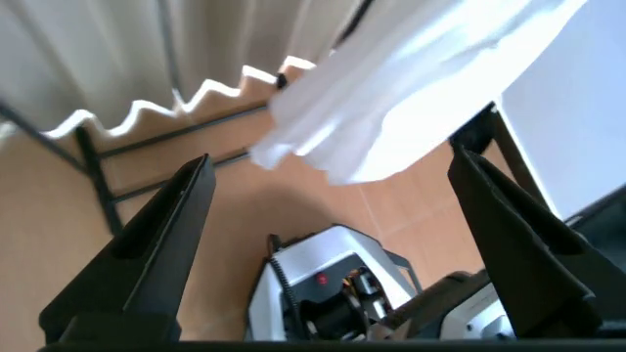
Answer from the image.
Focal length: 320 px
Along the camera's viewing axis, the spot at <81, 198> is 1.052 m out.
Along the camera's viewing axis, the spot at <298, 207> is 1.254 m out.
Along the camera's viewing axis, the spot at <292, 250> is 0.951 m out.
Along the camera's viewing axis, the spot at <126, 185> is 1.096 m out.
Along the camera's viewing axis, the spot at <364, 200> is 1.339 m out.
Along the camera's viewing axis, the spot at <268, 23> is 1.043 m out.
